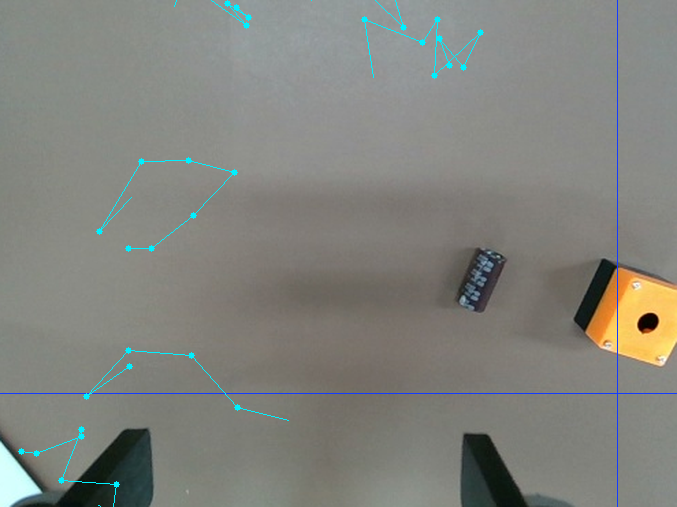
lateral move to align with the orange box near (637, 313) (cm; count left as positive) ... -29.4
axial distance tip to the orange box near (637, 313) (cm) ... 33.6
